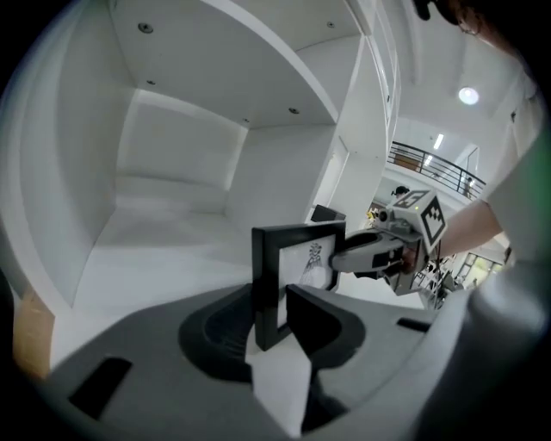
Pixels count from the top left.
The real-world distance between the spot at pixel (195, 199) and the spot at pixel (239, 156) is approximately 6 in.
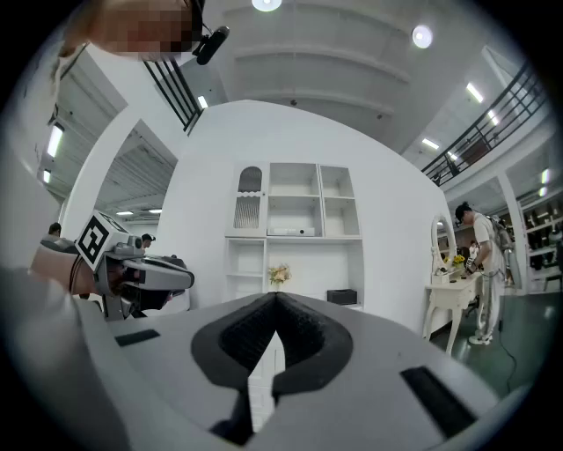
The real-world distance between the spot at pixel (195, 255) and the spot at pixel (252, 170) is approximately 36 in.
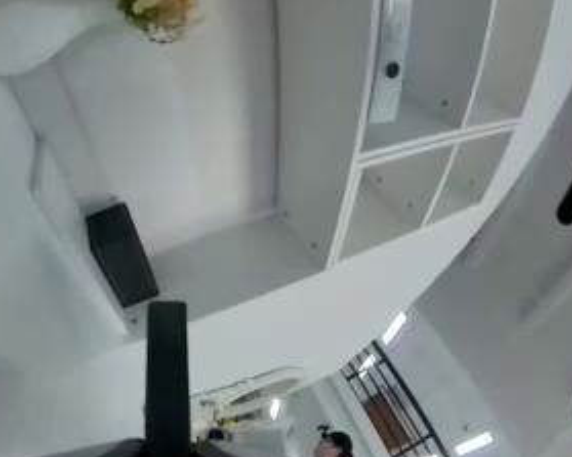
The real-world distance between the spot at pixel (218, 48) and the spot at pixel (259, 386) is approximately 69 in.
